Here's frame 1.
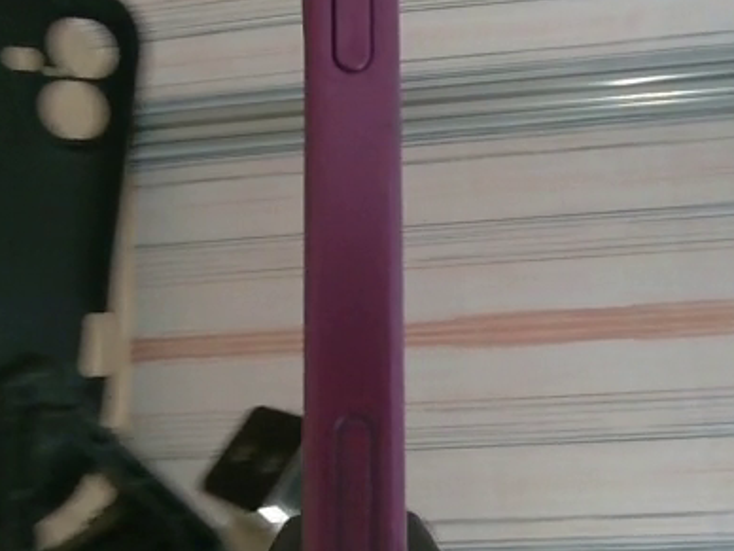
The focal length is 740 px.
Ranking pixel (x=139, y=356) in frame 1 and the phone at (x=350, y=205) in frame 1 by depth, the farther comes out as pixel (x=139, y=356) in frame 1.
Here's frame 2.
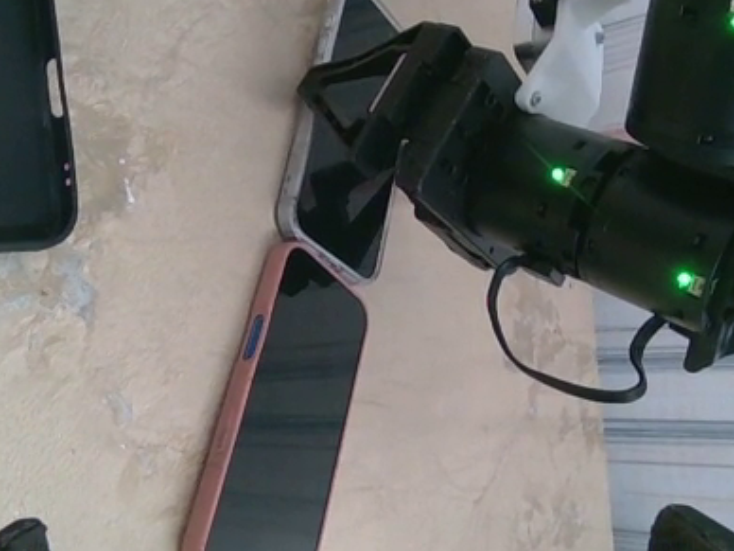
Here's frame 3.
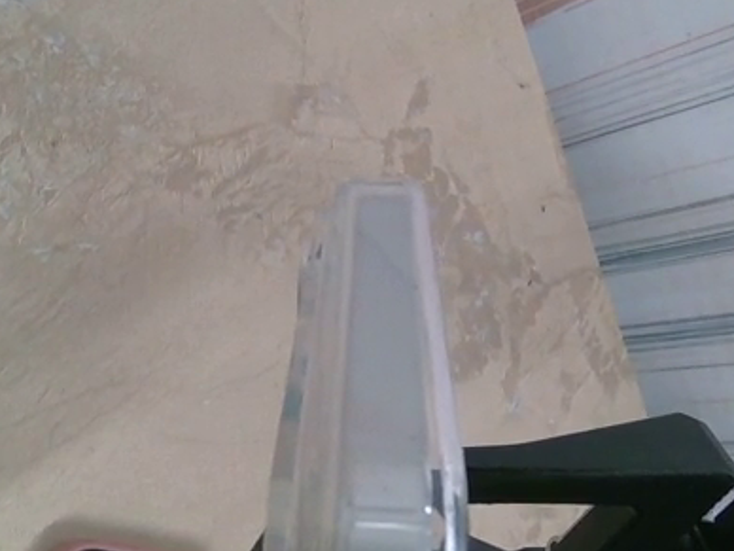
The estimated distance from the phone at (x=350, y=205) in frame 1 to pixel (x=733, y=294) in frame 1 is 31.4 inches.
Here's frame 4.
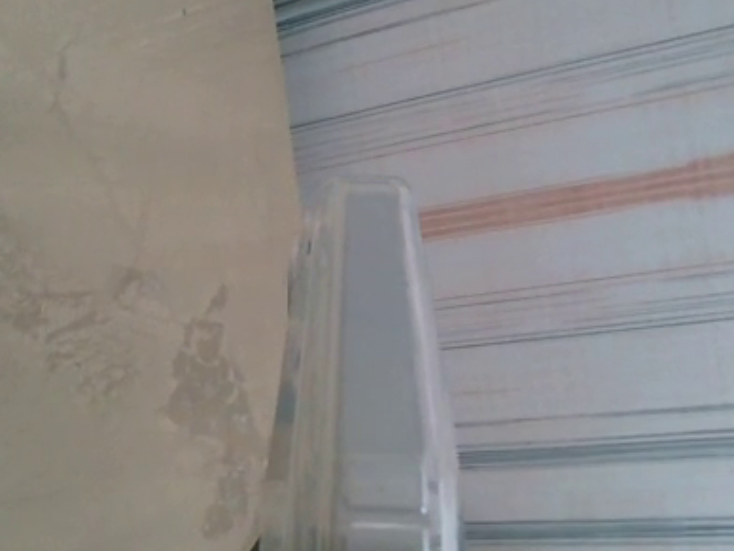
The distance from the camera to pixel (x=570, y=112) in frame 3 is 24.3 inches.
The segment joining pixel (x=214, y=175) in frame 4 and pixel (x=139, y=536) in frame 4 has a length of 10.2 inches.
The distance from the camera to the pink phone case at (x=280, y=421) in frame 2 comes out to 12.3 inches.
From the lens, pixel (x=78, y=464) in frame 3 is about 9.5 inches away.
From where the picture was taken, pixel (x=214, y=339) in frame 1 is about 31.9 inches away.
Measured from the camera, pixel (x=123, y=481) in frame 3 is 10.0 inches away.
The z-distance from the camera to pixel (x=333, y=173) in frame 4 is 29.0 inches.
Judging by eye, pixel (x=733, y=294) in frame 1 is 30.5 inches from the camera.
